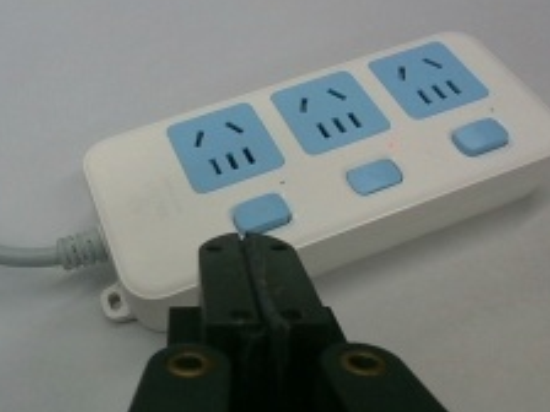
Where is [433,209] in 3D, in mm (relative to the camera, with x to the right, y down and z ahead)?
(54, 2, 196)

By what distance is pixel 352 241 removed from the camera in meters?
0.19

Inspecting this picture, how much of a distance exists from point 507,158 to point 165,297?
0.424ft

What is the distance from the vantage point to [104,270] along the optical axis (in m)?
0.20

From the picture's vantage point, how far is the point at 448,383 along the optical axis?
180 millimetres

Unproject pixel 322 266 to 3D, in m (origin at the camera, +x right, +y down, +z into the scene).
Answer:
(0.016, 0.021, 0.190)

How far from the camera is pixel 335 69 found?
0.22m

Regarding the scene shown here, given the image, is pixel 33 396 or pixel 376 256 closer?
pixel 33 396

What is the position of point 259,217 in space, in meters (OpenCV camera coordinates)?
(-0.006, 0.004, 0.177)

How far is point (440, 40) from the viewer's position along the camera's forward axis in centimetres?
23.8

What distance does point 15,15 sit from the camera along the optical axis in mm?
282

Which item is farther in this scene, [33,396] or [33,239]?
[33,239]

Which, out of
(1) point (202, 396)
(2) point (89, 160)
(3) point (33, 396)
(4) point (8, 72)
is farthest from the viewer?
(4) point (8, 72)

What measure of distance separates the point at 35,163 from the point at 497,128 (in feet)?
0.60

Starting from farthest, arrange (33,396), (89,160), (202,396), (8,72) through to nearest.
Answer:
(8,72)
(89,160)
(33,396)
(202,396)

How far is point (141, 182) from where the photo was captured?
184 mm

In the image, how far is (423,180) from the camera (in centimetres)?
19.3

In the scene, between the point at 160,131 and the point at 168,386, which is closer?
the point at 168,386

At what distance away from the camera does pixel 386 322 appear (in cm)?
19.1

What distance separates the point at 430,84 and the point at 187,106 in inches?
4.09

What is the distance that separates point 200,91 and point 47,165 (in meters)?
0.08

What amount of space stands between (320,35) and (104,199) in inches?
6.13

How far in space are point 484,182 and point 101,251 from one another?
13.5 cm
